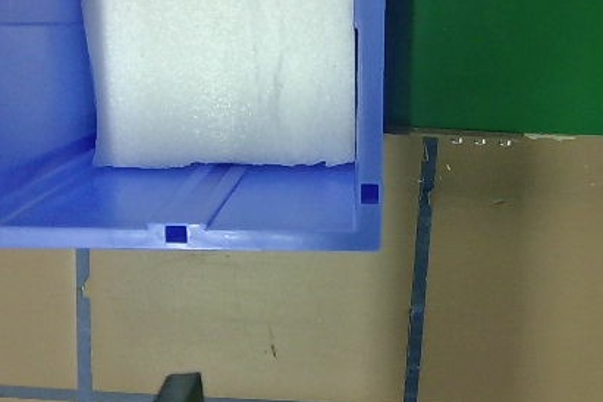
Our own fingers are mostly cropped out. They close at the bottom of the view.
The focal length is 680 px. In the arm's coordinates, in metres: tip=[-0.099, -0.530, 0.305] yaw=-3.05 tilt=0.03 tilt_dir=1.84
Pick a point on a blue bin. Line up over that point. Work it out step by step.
Blue bin: at (37, 191)
Where the gripper would land: (379, 207)
Gap right in the picture: about -0.185 m
Gap up in the picture: about 0.005 m
Picture right, in the arm's axes = (cos(yaw), sin(yaw)) = (cos(-3.05), sin(-3.05)) = (-0.996, -0.091)
Picture up, in the arm's axes = (-sin(yaw), cos(yaw)) = (0.091, -0.996)
Move = gap right * picture right + gap up * picture up = -0.185 * (-0.996, -0.091) + 0.005 * (0.091, -0.996) = (0.185, 0.012) m
New position = tip + move = (-0.099, -0.530) + (0.185, 0.012) = (0.086, -0.518) m
Distance to move = sqrt(0.185^2 + 0.012^2) = 0.185 m
Lined up to begin with (within 0.02 m)? 0.185 >= 0.02, so no
